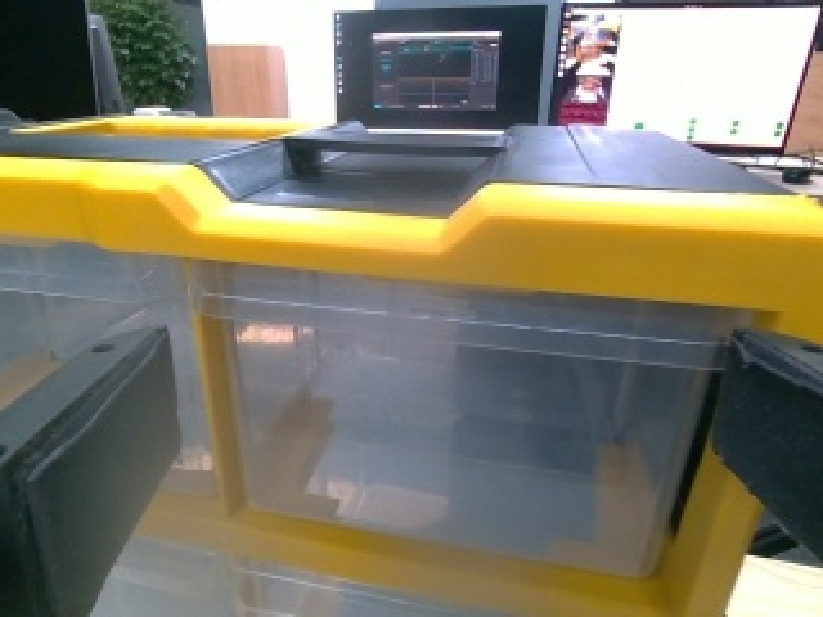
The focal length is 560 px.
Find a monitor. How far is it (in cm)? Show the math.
Position in the image: (687, 70)
Edges: (554, 77), (803, 77)
Apparent size = 803 − 554 = 249 px
True size ≈ 60.8 cm
Depth = focal length × true size ÷ apparent size = 560 × 60.8 ÷ 249 = 136.7 cm
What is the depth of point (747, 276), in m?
0.10
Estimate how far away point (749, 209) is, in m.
0.10
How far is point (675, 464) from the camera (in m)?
0.13
